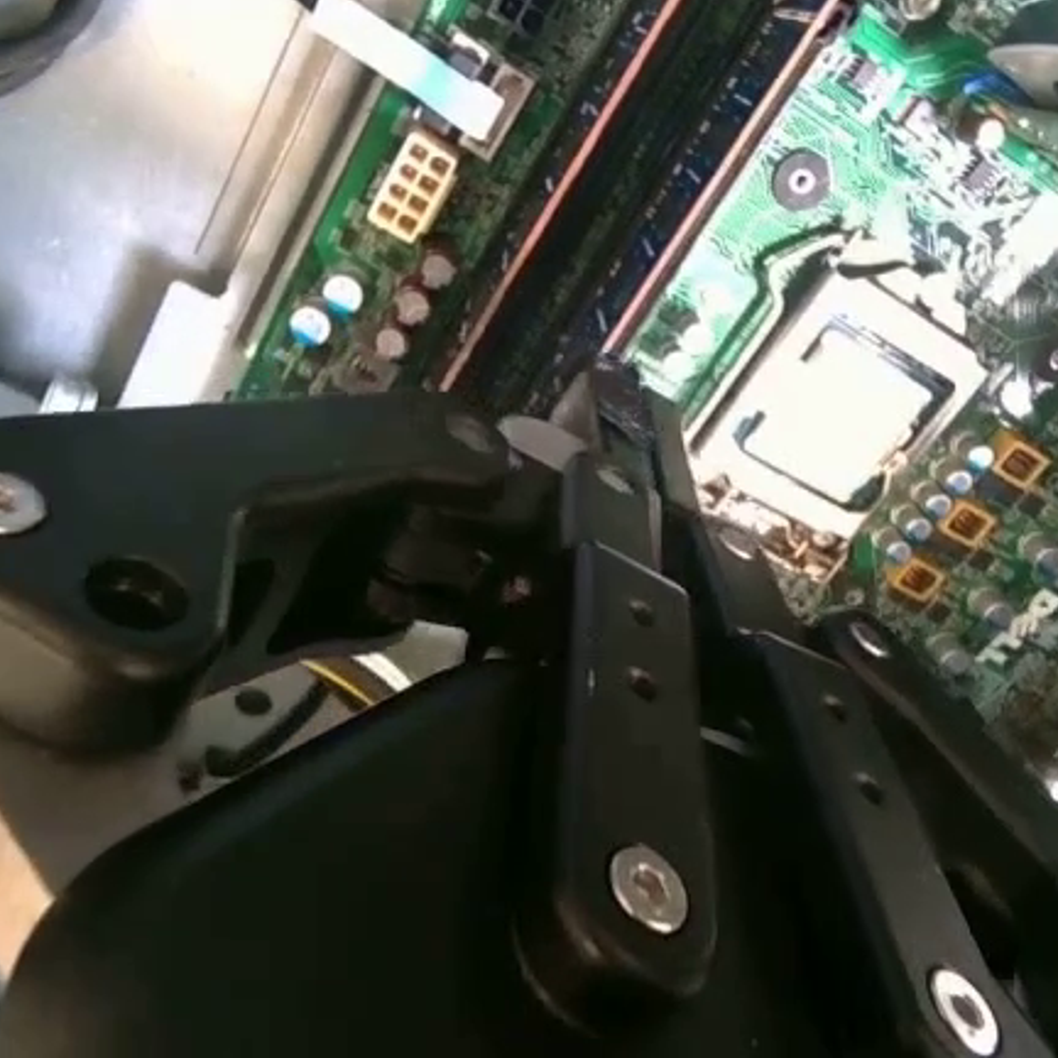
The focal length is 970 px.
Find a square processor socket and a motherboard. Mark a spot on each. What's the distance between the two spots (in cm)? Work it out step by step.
Square processor socket: pixel (858, 378), depth ~ 21.3 cm
Motherboard: pixel (1005, 410), depth ~ 22.3 cm
Gap across the image ~ 3.8 cm
Depth gap = 22.3 - 21.3 = 1.0 cm
Total distance = sqrt(gap across the image**2 + depth gap**2) = sqrt(3.8**2 + 1.0**2) = 3.9 cm
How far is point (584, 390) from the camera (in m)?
0.152
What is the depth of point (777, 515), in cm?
23.0
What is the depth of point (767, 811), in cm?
8.4
